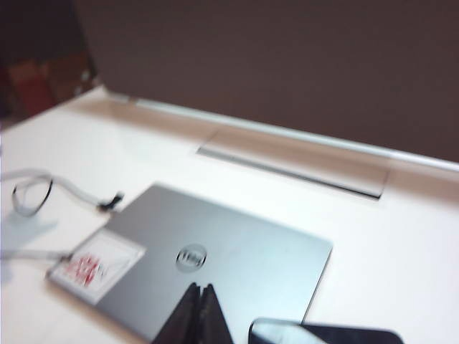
(1) Imagine showing someone this image flipped left-to-right; which object would they see farther right, the phone or the laptop?
Solution: the laptop
(2) Were this image turned on its side counterclockwise, would the laptop be shown below or above the phone?
Solution: below
